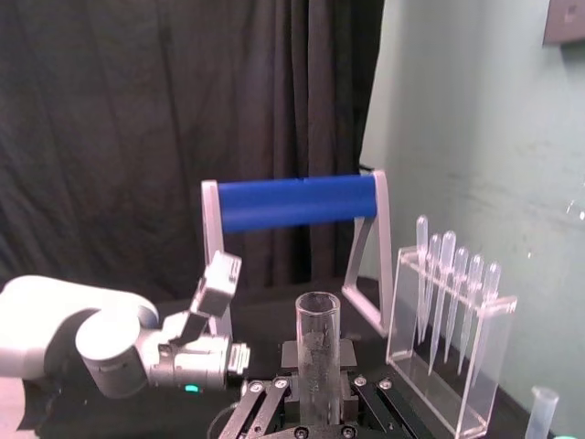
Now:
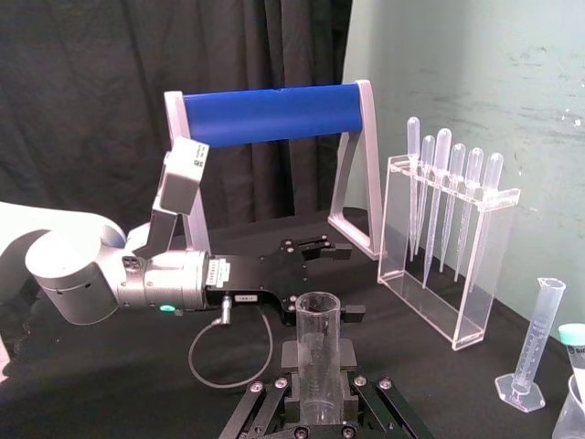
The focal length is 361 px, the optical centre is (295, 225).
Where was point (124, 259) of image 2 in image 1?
[160, 345]
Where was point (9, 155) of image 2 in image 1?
[52, 204]
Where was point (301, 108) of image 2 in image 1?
[321, 197]
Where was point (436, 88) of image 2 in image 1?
[450, 165]
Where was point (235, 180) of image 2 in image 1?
[256, 238]
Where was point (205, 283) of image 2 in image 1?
[227, 367]
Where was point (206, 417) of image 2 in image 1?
out of view
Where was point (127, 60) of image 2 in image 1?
[166, 126]
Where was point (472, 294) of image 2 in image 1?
[473, 390]
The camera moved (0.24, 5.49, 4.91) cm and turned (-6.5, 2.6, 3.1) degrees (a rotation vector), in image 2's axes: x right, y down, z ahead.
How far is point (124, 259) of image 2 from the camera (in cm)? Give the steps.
Match in image 1: (160, 345)
Lens distortion: small
With the camera's turn undone = (160, 345) rotated by (6.5, -2.6, -3.1) degrees = (151, 310)
Disparity in y = 310 - 259 = 51 px
Pixels from centre = 310 - 225 = 85 px
Depth = (focal length × move down - pixels from centre × move ahead) / disparity = (361 × 5.49 - 85 × 4.91) / 51 = (1981.89 - 417.35) / 51 = 1564.54 / 51 = 30.7 cm
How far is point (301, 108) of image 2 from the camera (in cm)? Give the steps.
Match in image 1: (321, 197)
Lens distortion: small
With the camera's turn undone = (321, 197) rotated by (6.5, -2.6, -3.1) degrees = (302, 154)
Disparity in y = 154 - 108 = 46 px
Pixels from centre = 154 - 225 = -71 px
Depth = (focal length × move down - pixels from centre × move ahead) / disparity = (361 × 5.49 - (-71) × 4.91) / 46 = (1981.89 - (-348.61)) / 46 = 2330.5 / 46 = 50.7 cm
